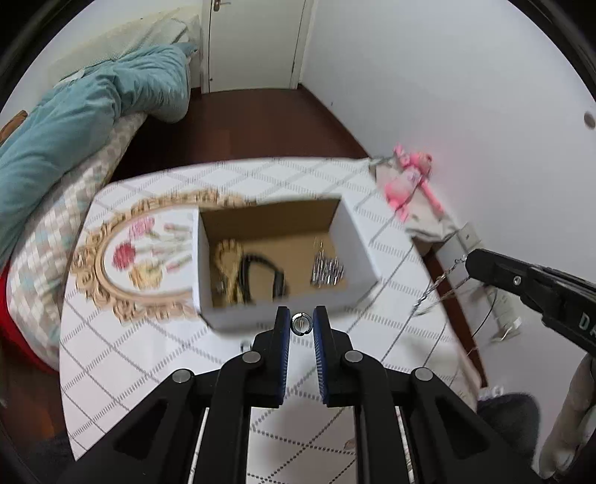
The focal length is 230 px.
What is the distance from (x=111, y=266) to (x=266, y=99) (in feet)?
6.210

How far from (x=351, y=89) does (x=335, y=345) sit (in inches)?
58.76

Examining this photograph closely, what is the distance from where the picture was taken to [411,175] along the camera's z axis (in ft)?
2.463

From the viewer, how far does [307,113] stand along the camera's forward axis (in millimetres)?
1521

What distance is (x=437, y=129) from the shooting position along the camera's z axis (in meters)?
0.664

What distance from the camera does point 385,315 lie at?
0.902 ft

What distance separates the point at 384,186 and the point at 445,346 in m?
0.692

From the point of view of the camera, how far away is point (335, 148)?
127.5cm

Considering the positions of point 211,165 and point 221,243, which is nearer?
point 221,243

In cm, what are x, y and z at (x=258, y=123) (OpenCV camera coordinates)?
(-27.6, -86.0, 132.3)

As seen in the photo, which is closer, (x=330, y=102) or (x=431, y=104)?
(x=431, y=104)

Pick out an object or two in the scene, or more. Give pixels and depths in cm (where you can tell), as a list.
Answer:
- open cardboard box [276,256]: 29.6 cm
- quilted white worktop [373,230]: 34.9 cm
- thin silver chain [440,285]
- gold chain [225,266]
- ornate gold-framed tray [112,267]: 24.4 cm
- small silver ring [301,323]

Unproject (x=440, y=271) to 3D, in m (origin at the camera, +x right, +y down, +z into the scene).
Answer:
(0.574, 0.075, 0.810)

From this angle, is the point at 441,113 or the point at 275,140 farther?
the point at 275,140

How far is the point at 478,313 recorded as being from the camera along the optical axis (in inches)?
24.83

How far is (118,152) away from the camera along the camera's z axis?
0.430m

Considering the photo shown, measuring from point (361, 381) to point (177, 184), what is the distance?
15.64 inches

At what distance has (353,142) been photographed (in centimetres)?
126.4
